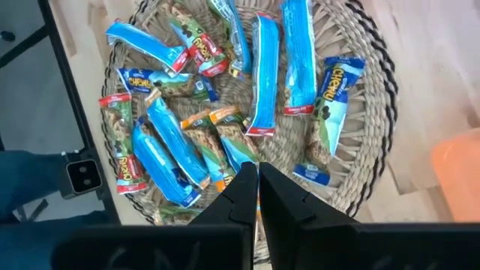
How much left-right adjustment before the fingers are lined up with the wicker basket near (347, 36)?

Right: 10.3 centimeters.

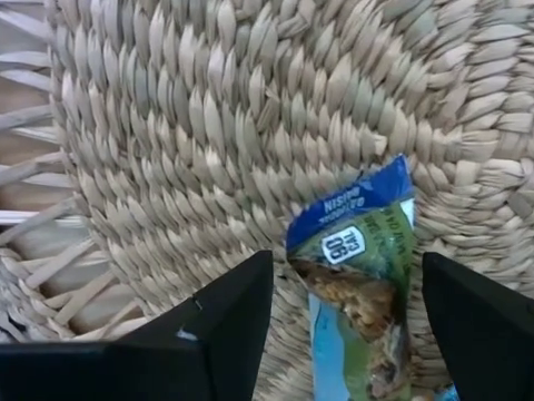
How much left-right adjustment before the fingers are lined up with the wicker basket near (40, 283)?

Left: 10.8 centimeters.

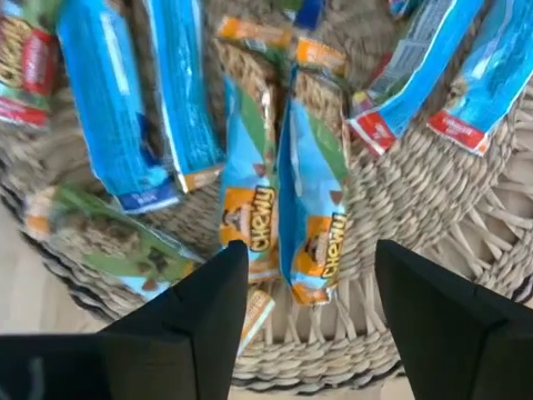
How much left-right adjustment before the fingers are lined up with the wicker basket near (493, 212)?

Right: 10.6 centimeters.

